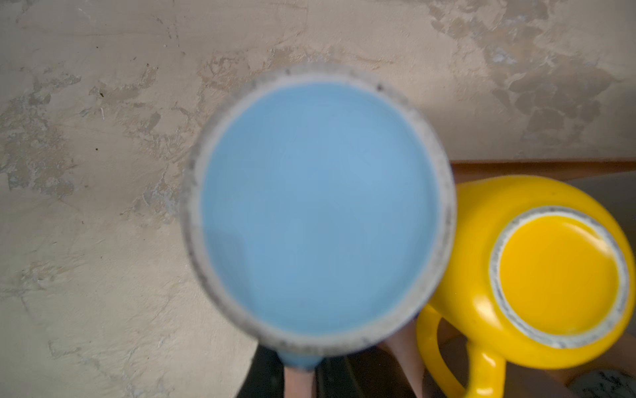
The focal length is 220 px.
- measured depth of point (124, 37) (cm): 23
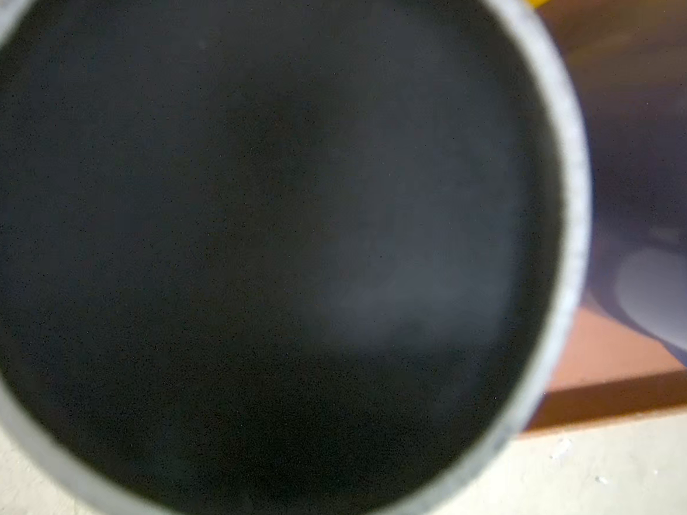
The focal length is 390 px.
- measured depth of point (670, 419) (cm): 20
